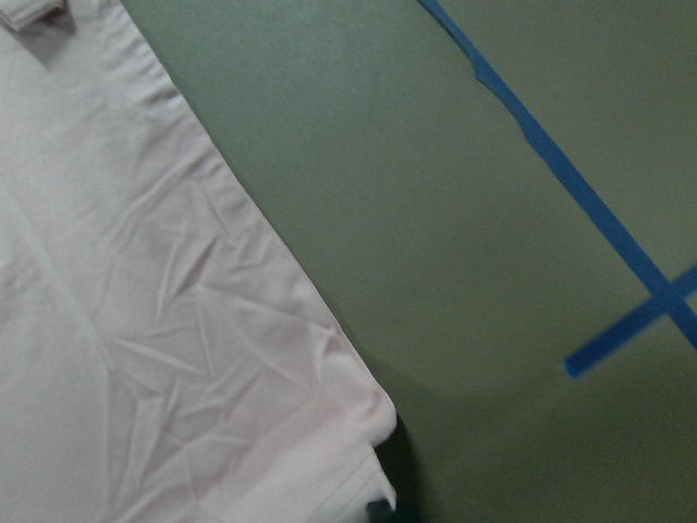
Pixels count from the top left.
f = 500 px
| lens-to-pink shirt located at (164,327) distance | 27.1 cm. |
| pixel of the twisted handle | Not visible. |
